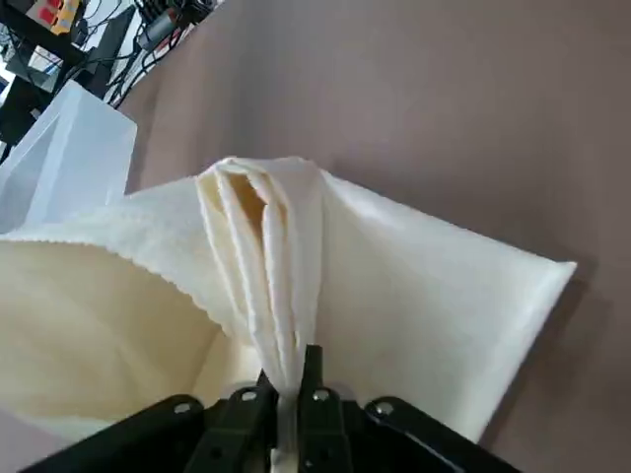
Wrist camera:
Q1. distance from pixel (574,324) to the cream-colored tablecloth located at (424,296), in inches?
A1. 2.6

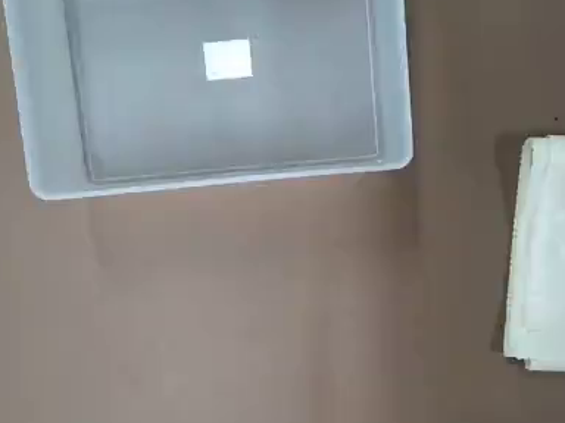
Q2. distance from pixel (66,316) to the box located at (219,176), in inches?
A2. 9.5

